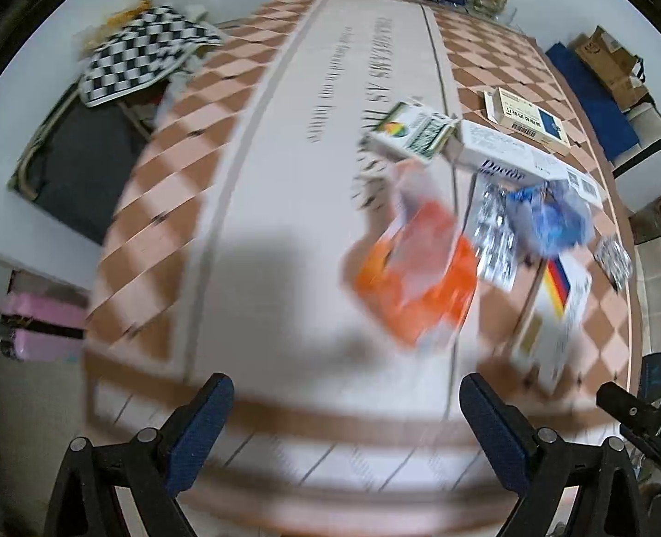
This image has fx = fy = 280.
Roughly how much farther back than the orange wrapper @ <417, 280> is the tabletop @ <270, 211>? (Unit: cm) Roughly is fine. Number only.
7

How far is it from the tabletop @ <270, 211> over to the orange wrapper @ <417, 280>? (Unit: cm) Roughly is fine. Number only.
14

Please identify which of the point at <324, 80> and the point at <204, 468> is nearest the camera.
point at <204, 468>

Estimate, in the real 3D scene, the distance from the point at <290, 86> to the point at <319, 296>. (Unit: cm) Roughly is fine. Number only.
27

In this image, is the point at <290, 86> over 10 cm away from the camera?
yes

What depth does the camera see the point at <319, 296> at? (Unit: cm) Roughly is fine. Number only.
22

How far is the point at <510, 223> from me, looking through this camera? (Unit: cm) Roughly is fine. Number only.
24

